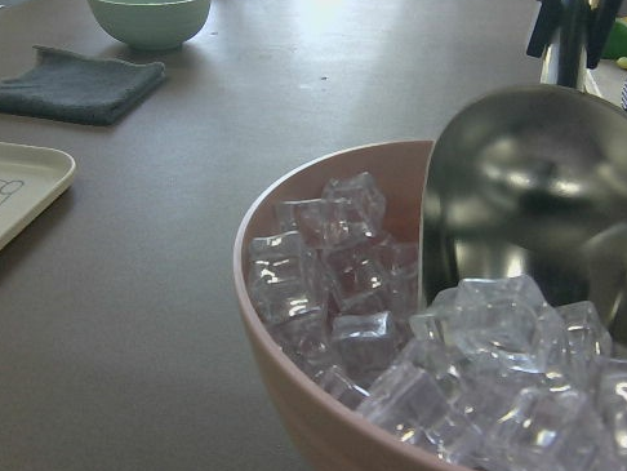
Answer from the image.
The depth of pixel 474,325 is 18.2 centimeters.
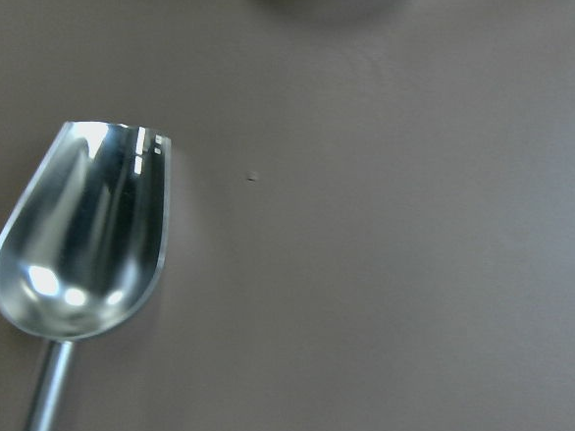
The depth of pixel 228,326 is 29.9 centimeters.
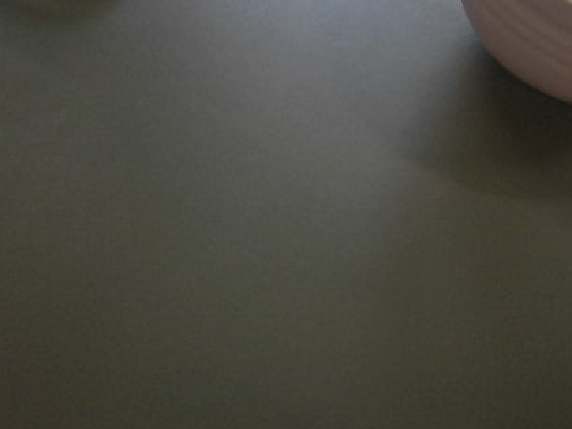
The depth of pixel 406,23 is 40.3 centimeters.
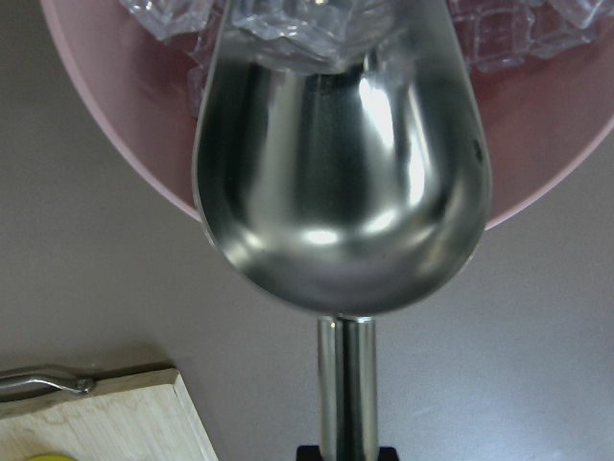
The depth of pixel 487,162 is 14.3 centimeters.
